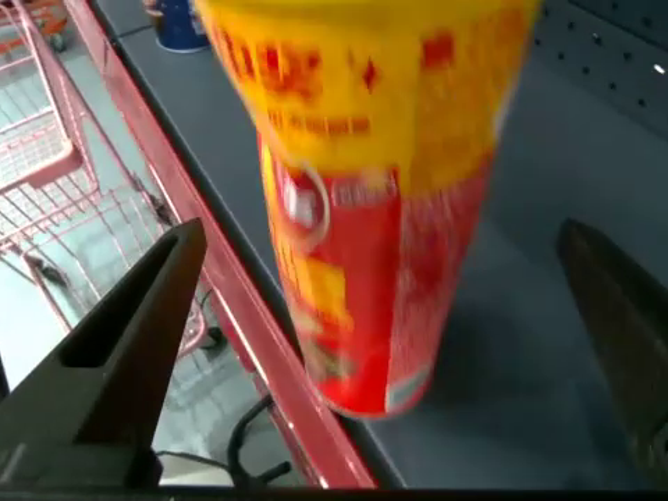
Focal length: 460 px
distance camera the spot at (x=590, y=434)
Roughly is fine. 21 cm
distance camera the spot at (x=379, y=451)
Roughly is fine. 21 cm
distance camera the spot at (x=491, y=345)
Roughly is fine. 24 cm
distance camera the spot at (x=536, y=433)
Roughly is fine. 21 cm
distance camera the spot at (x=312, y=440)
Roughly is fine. 22 cm
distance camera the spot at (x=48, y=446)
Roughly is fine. 7 cm
